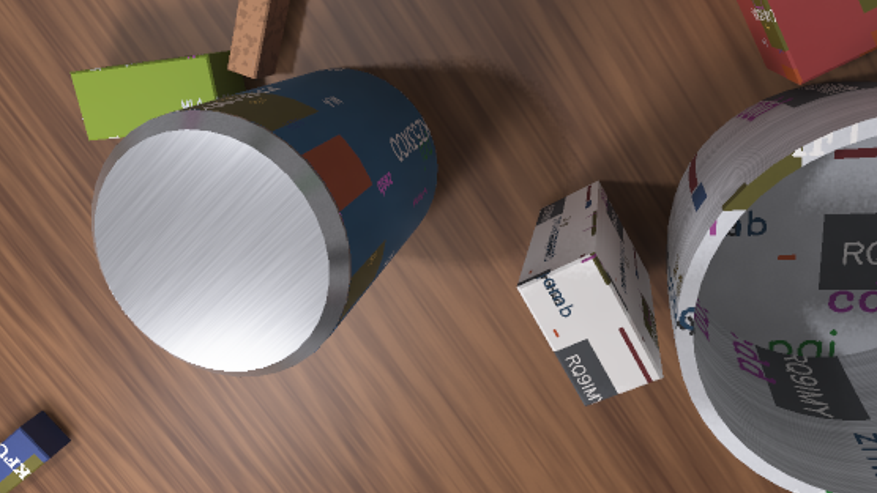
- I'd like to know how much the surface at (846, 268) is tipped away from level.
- 0 degrees
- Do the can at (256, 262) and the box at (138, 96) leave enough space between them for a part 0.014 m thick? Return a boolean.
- false
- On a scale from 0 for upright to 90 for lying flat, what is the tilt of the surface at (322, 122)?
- 0 degrees
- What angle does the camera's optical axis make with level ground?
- 67 degrees
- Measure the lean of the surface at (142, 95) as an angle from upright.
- 90 degrees
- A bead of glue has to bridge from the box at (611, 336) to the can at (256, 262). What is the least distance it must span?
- 0.040 m
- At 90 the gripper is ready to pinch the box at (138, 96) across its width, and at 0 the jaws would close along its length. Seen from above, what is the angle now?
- 5 degrees
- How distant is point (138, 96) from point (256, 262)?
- 0.126 m
